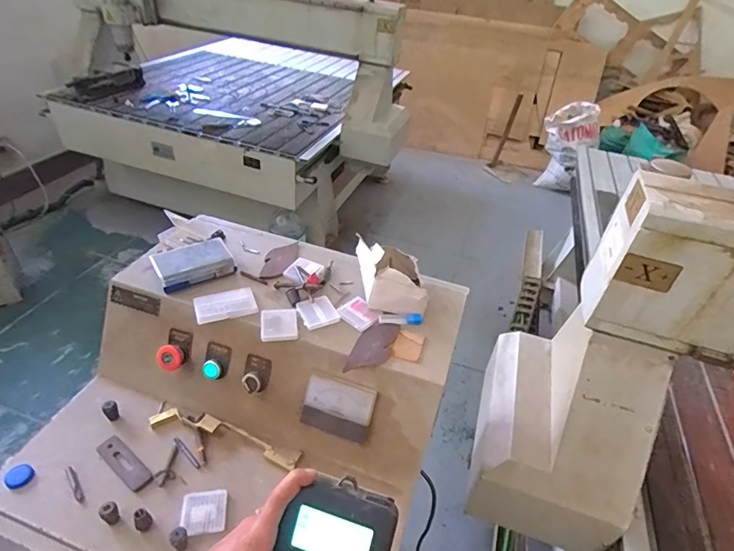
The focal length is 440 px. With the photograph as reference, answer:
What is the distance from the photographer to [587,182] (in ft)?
6.68

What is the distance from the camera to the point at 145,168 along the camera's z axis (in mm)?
2333

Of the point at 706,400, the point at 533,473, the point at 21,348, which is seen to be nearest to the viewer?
the point at 533,473

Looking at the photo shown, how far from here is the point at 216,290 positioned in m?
0.72

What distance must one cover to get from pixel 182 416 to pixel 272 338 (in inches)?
7.75

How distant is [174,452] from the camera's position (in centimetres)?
64.4

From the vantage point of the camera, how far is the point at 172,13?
2354mm

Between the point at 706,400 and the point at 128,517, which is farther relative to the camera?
the point at 706,400

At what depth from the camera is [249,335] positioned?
25.86 inches

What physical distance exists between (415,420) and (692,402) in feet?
2.77

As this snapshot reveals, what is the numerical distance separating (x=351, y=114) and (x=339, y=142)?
0.501 feet

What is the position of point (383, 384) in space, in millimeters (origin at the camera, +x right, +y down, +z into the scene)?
(23, 152, 616)

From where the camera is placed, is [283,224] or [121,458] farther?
[283,224]

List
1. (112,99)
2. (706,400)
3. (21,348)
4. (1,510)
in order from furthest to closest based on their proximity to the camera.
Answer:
(112,99) > (21,348) > (706,400) > (1,510)

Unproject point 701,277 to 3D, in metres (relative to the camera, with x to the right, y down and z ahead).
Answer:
(0.503, 0.003, 0.665)

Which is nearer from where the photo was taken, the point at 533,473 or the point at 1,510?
the point at 1,510

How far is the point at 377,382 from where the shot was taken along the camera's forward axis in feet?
2.02

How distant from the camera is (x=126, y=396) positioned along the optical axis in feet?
2.33

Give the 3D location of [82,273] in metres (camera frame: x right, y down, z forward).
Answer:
(-1.575, -0.010, 2.448)

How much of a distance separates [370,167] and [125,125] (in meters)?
1.26

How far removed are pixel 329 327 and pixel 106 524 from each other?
1.251ft

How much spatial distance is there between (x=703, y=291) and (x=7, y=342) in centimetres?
250.8

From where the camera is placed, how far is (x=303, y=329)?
2.164ft
